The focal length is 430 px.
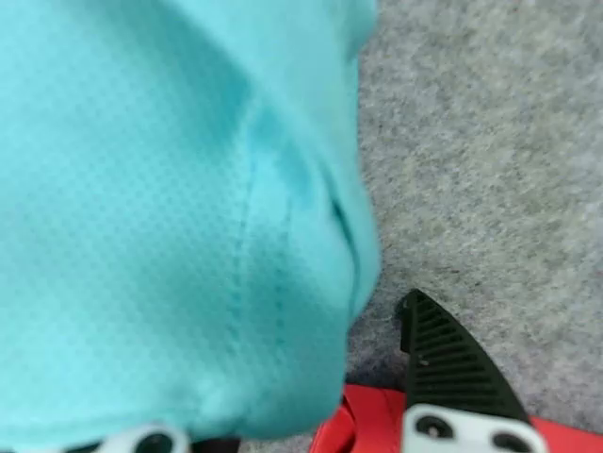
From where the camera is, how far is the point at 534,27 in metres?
0.098

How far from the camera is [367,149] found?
107 mm

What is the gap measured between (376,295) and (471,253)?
0.091ft

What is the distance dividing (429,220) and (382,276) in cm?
2.0

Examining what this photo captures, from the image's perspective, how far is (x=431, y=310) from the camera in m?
0.104

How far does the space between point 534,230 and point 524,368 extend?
4.4cm

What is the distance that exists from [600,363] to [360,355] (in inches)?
2.84

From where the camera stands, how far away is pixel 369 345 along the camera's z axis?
125 millimetres

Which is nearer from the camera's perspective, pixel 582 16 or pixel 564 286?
pixel 582 16

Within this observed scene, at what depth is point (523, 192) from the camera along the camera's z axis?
4.35 inches

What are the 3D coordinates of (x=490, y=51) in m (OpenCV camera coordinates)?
(0.046, -0.040, 0.100)

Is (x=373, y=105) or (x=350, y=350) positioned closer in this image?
(x=373, y=105)

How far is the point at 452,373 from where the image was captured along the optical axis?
86 mm

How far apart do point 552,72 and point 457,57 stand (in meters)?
0.023

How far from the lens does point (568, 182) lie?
11.0 centimetres

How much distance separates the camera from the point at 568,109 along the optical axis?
10.4 cm

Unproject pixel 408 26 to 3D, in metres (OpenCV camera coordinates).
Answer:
(0.026, -0.044, 0.098)

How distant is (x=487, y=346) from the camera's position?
0.126 meters

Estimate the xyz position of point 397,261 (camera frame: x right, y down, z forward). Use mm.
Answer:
(28, 11, 116)

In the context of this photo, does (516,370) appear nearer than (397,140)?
No
